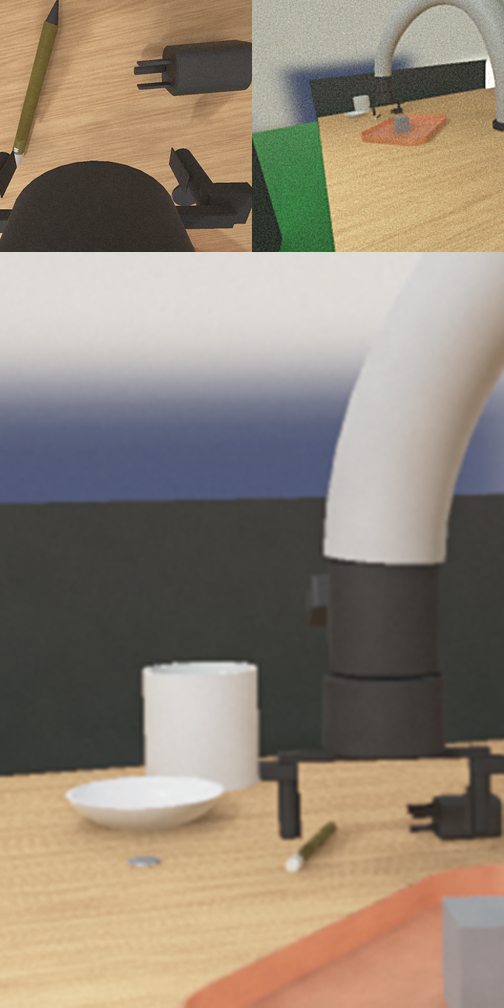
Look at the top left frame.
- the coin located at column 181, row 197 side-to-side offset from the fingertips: 71 mm right.
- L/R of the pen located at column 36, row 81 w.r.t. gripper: Left.
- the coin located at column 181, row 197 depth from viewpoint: 177 mm.
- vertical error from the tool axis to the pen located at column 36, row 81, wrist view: 47 mm up.
